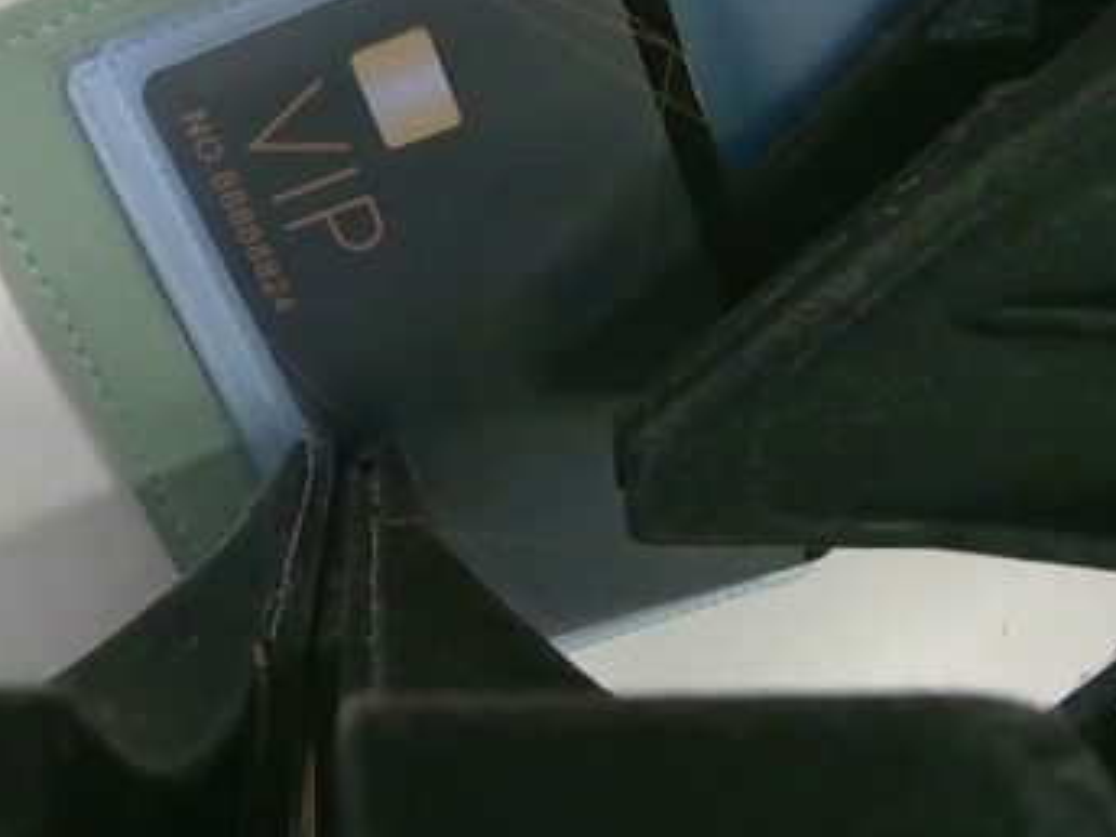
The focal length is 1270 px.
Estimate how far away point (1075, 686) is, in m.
0.231
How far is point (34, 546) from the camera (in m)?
0.145
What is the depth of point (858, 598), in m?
0.202
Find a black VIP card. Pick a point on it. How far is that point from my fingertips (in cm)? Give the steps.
Where the fingertips would meet: pixel (359, 474), depth ≈ 14.9 cm
Black VIP card: pixel (452, 176), depth ≈ 14.1 cm
Forward = object depth - fingertip depth = 14.1 - 14.9 = -0.8 cm
Right of the fingertips ≈ 1.1 cm
Down from the fingertips ≈ -3.4 cm
Straight-line distance = sqrt(forward^2 + right^2 + down^2) = sqrt((-0.8)^2 + 1.1^2 + (-3.4)^2) = 3.7 cm
